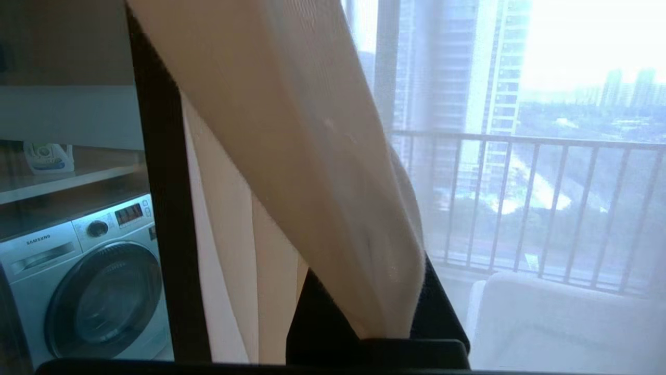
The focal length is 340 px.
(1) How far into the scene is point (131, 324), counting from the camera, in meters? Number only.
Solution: 1.43
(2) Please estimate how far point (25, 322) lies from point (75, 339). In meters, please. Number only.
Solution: 0.19
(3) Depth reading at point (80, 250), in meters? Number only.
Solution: 1.21
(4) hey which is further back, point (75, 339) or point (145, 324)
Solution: point (145, 324)
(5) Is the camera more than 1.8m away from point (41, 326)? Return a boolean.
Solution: False
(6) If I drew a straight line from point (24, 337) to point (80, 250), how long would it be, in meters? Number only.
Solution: 0.30
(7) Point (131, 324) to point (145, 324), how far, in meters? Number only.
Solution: 0.08
